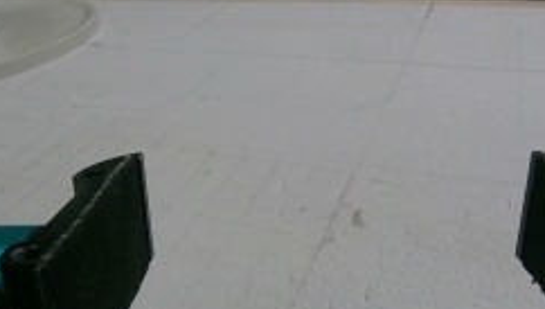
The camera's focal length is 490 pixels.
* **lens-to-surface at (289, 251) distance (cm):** 20.1
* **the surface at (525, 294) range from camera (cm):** 17.0
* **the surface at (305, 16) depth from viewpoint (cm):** 44.2
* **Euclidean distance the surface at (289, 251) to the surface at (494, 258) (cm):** 8.0
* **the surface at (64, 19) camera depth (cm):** 48.3
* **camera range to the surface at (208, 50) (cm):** 39.9
